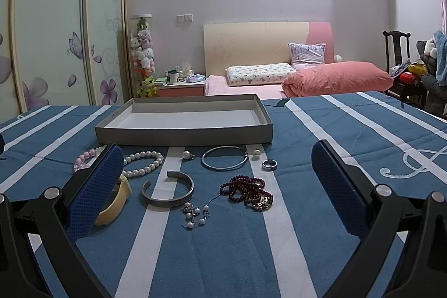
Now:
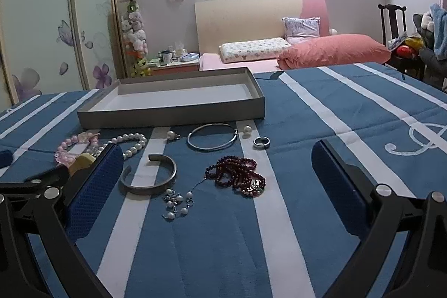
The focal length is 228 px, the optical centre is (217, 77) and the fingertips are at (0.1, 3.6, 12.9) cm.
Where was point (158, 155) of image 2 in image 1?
[175, 172]
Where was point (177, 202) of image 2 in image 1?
[195, 213]
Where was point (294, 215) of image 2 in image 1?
[298, 227]
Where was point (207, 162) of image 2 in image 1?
[221, 180]
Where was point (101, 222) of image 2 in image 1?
[123, 229]
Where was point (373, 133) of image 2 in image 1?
[370, 158]
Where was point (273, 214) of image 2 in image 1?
[279, 225]
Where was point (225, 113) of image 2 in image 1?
[236, 137]
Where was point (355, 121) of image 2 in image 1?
[354, 148]
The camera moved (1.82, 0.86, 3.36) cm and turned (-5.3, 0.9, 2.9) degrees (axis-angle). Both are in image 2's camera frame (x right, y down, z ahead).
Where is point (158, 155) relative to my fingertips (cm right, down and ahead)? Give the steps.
In image 1: (175, 172)
Lens distortion: too large to triangulate
Estimated depth ≈ 26.3 cm
Right of the camera ≈ -7.4 cm
Down from the camera ≈ 9.6 cm
Offset = (right, down, depth) - fingertips = (-7.4, 9.6, 26.3) - (0.1, 3.6, 12.9) = (-7.5, 6.0, 13.4) cm
Between the fingers? no
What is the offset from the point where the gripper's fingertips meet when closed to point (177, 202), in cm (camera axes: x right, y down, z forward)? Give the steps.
In image 1: (195, 213)
Lens distortion: too large to triangulate
Estimated depth ≈ 19.4 cm
Right of the camera ≈ -4.0 cm
Down from the camera ≈ 12.0 cm
Offset = (right, down, depth) - fingertips = (-4.0, 12.0, 19.4) - (0.1, 3.6, 12.9) = (-4.1, 8.4, 6.5) cm
Between the fingers? no
